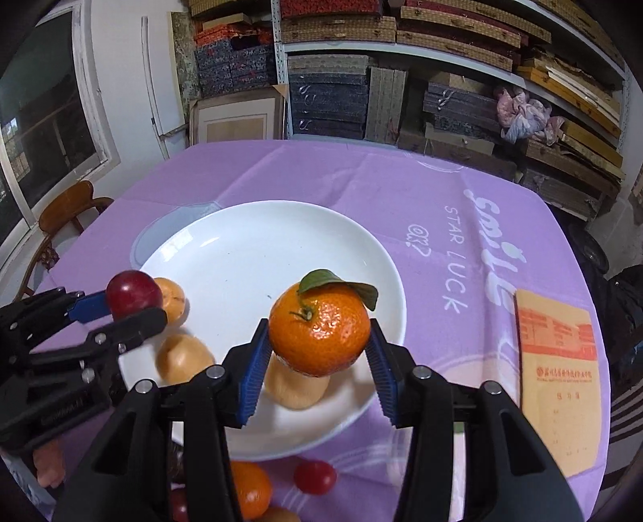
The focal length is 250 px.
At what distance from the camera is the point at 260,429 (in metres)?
0.14

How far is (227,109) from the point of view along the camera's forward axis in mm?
1085

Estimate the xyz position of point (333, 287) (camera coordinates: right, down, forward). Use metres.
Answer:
(0.007, 0.010, 0.107)

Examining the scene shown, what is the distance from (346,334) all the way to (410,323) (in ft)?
0.44

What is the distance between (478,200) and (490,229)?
0.252 feet

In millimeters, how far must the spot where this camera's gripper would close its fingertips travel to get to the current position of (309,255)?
135

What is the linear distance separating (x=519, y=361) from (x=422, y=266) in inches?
5.90

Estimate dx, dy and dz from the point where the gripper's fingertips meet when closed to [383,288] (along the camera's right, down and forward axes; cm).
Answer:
(5.4, -1.6, 7.2)

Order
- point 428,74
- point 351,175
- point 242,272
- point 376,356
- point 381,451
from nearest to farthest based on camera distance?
point 376,356, point 381,451, point 242,272, point 351,175, point 428,74

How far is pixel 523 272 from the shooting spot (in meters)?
0.24

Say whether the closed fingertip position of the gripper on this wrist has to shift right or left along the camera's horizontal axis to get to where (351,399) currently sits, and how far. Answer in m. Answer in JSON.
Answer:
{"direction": "right", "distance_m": 0.021}

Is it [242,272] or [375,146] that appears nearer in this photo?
[242,272]

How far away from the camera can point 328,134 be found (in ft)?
3.82

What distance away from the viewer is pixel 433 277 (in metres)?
0.24

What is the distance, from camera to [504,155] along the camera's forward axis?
0.85 metres

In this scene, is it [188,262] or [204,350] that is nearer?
[204,350]

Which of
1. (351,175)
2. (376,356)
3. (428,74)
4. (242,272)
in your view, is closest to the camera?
(376,356)

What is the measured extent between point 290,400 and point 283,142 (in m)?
0.54

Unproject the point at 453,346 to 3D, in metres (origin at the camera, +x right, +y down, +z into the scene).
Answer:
(0.120, 0.073, 0.187)

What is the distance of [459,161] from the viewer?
954mm

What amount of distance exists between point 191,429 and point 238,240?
0.789 feet

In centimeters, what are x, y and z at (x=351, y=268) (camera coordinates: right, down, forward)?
(3.1, 0.5, 23.2)

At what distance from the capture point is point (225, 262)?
0.26 m

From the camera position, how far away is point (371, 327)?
107 millimetres

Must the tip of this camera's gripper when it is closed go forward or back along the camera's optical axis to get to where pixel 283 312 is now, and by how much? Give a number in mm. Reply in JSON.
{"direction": "back", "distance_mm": 27}

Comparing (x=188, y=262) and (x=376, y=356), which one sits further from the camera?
(x=188, y=262)

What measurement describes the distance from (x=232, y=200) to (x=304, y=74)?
3.375 ft
